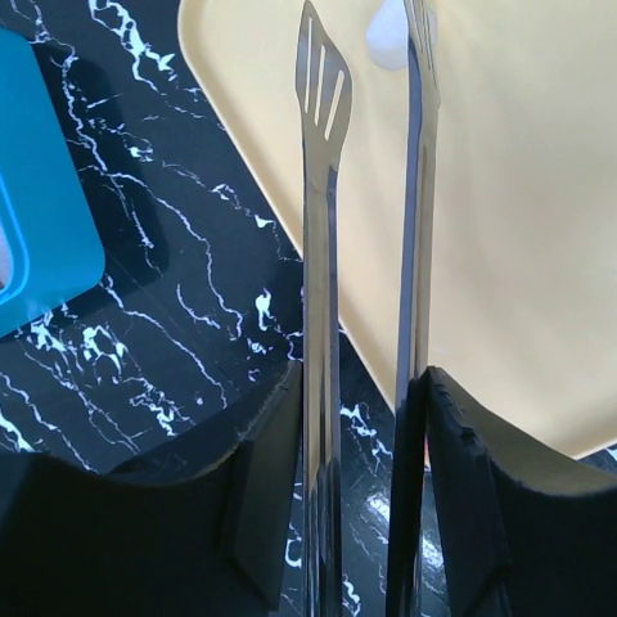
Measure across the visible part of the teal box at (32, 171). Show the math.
Actual span ≈ 18.1 cm
Opposite edges: (32, 52), (32, 319)
Apparent span = 319 - 52 = 267 px
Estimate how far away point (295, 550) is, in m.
0.305
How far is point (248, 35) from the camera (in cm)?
26.5
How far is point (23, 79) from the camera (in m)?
0.320
